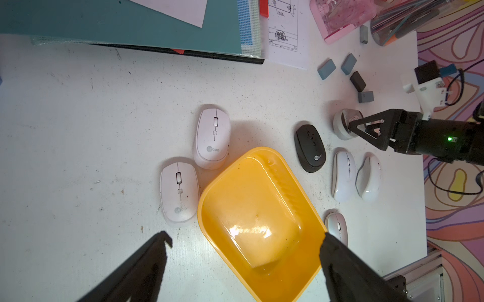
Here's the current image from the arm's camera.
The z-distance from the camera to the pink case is 399 millimetres.
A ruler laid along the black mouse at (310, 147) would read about 95 millimetres.
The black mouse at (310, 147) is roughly 59 millimetres across.
